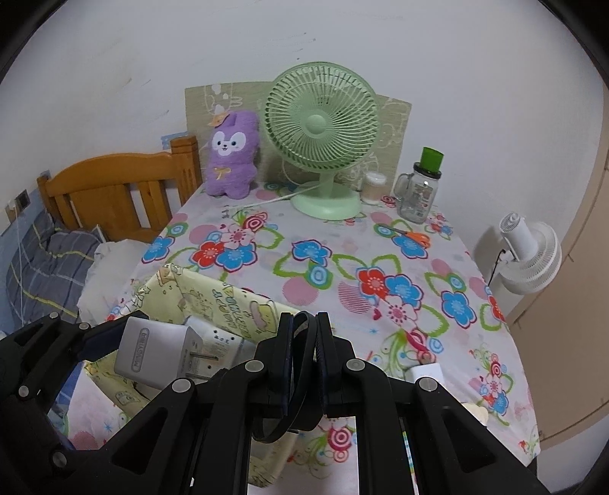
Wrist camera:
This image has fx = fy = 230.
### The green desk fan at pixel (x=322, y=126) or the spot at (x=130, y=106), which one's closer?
In the depth comparison of the spot at (x=130, y=106) and the green desk fan at pixel (x=322, y=126), the closer one is the green desk fan at pixel (x=322, y=126).

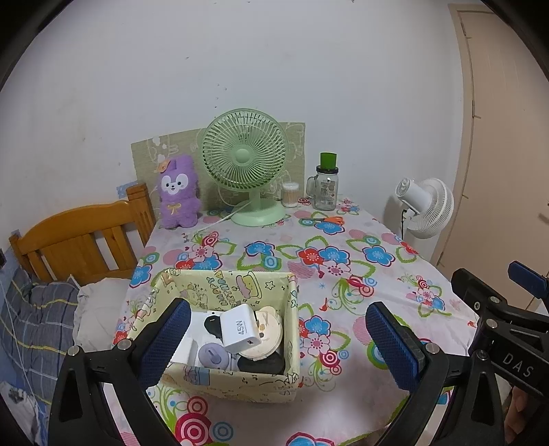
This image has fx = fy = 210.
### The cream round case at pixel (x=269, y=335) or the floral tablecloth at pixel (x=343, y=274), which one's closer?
In the depth comparison of the floral tablecloth at pixel (x=343, y=274) and the cream round case at pixel (x=269, y=335), the closer one is the cream round case.

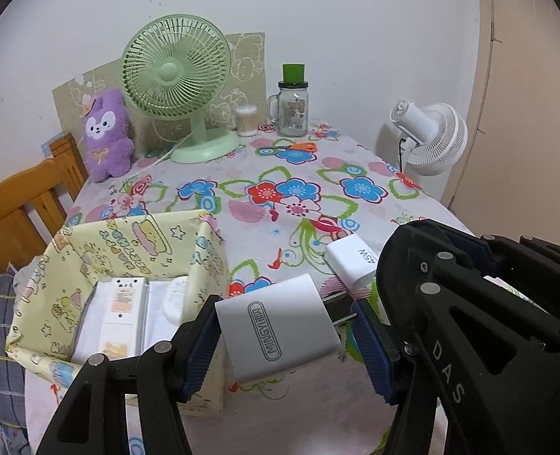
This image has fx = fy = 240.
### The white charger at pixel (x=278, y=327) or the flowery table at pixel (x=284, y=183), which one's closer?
In the depth comparison of the flowery table at pixel (x=284, y=183) and the white charger at pixel (x=278, y=327), the closer one is the white charger.

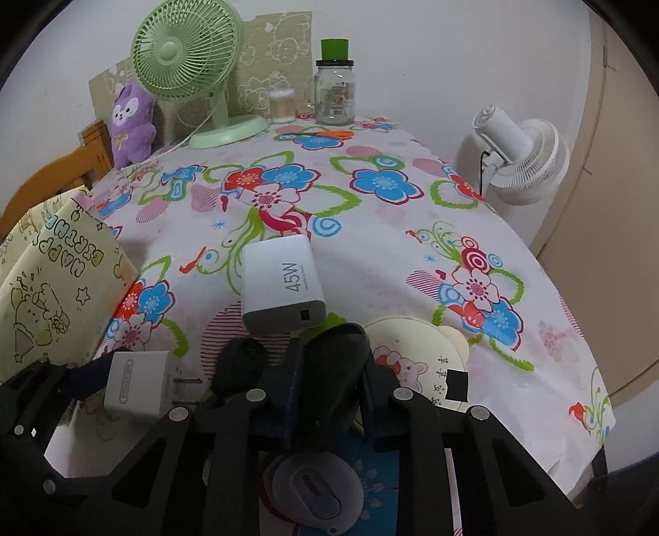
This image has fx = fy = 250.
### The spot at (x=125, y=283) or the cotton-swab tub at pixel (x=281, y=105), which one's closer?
In the depth comparison of the cotton-swab tub at pixel (x=281, y=105) and the spot at (x=125, y=283), the closer one is the spot at (x=125, y=283).

